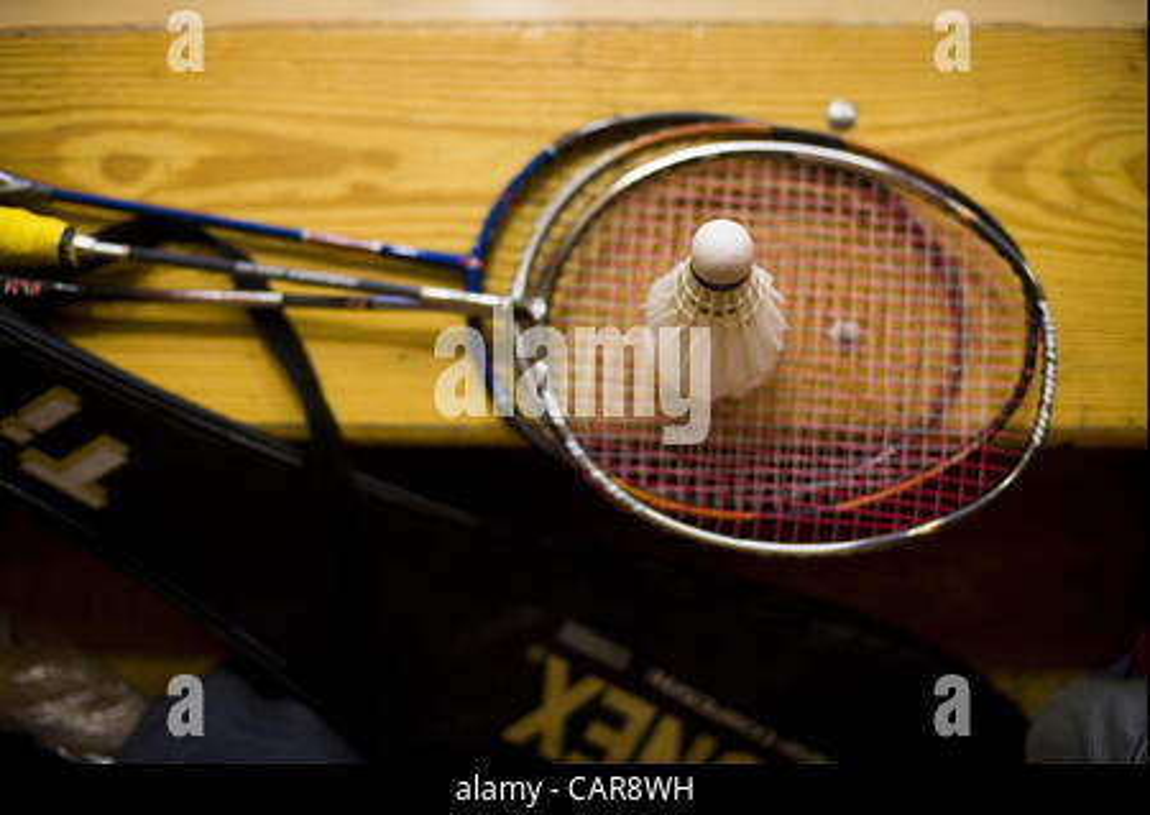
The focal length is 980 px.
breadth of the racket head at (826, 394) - 19.9 centimetres
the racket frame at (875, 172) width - 19.9 centimetres
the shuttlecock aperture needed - 7.2 centimetres
